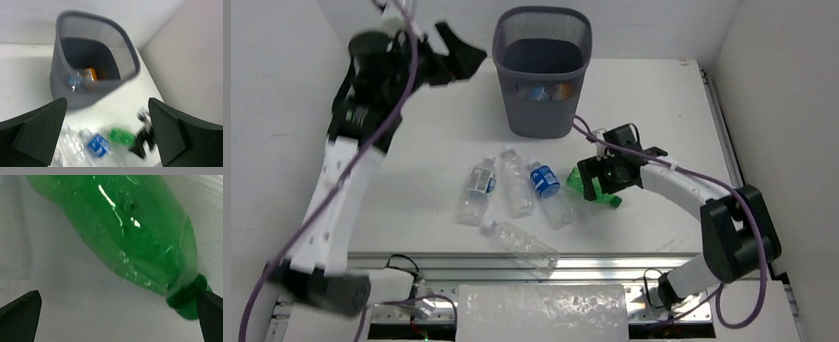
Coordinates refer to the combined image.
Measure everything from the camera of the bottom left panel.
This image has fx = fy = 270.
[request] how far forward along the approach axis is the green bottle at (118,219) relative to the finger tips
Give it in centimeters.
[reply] 3.5 cm ahead.
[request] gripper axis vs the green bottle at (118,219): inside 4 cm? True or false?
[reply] true
